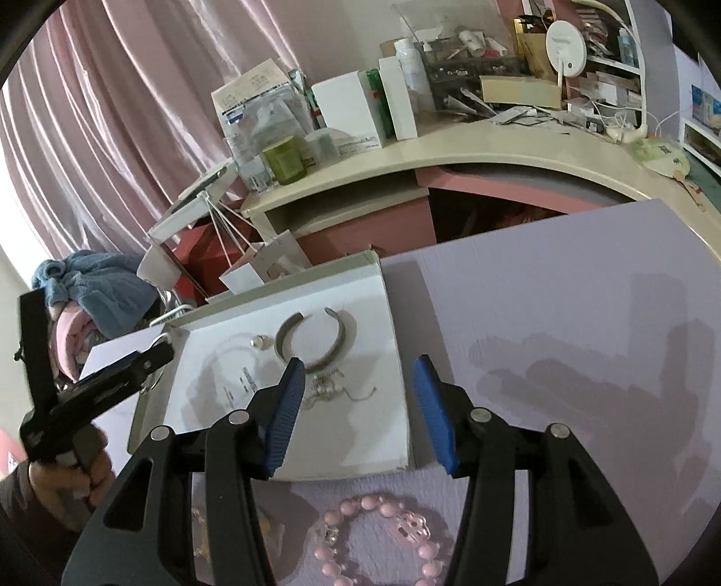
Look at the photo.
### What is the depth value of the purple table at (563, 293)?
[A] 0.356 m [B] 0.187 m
B

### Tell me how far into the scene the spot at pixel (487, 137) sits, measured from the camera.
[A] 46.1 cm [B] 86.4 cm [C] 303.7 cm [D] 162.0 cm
A

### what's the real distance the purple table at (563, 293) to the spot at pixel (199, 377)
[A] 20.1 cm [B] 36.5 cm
B

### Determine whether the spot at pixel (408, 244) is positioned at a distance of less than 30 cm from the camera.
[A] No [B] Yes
A

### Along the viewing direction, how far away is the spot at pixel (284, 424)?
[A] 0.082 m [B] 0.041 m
A

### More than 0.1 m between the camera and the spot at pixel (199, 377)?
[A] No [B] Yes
B

